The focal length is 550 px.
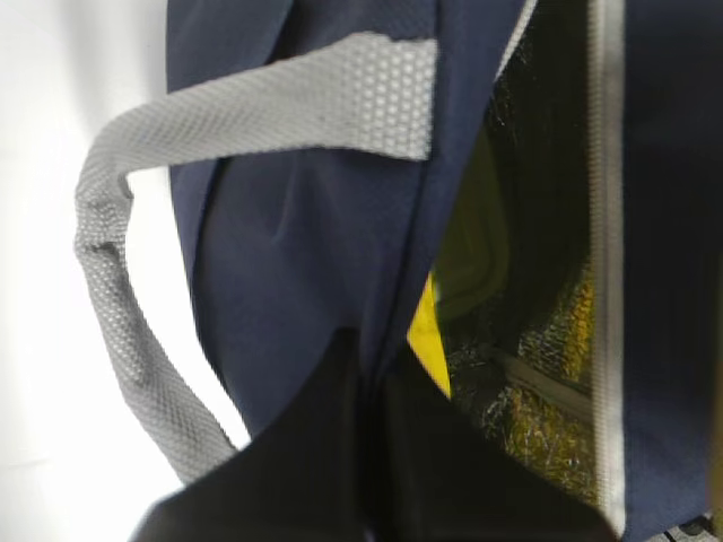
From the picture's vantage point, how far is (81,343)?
1.046 ft

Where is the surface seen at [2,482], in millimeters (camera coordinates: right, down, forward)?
(-207, 133, 322)

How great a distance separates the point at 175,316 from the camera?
1.070 feet

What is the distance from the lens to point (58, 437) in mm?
324

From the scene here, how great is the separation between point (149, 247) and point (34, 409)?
113mm

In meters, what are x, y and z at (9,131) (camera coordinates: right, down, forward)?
(-0.186, -0.064, 0.296)

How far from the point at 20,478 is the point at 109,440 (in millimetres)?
53

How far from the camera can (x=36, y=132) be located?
298mm

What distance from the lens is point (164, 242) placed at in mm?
319

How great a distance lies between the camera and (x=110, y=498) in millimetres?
335

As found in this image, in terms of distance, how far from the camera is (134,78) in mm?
302

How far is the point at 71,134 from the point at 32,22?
0.194 feet

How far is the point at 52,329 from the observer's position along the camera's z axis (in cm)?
31.5

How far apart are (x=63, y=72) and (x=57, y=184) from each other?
59 mm

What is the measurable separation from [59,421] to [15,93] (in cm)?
18.4

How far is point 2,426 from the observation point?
31.8 centimetres

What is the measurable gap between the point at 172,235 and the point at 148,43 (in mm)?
104

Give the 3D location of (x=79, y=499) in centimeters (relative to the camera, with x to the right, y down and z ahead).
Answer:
(-16.7, 14.6, 33.2)
